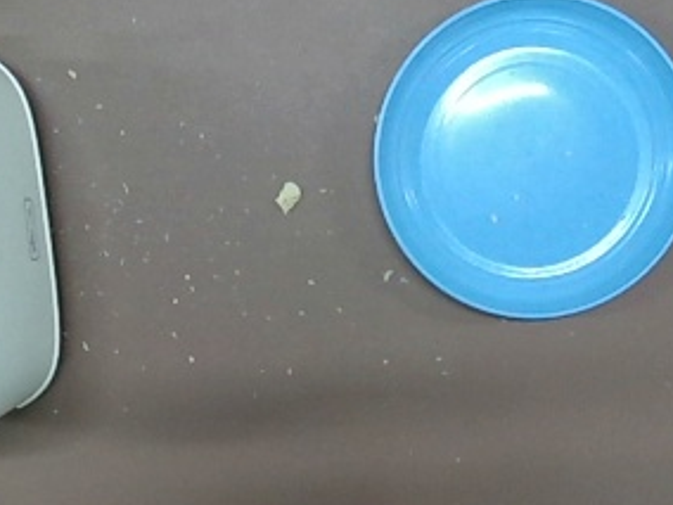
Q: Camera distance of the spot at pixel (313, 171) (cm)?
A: 59.2 centimeters.
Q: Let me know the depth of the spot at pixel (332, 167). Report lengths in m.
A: 0.592 meters.
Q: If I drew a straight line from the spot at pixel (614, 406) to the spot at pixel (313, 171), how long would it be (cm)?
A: 25.0 centimeters.
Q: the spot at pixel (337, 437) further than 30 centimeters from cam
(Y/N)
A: Y.
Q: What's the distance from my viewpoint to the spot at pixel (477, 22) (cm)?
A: 56.2 centimeters.
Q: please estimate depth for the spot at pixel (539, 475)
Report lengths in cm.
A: 60.4 centimeters.
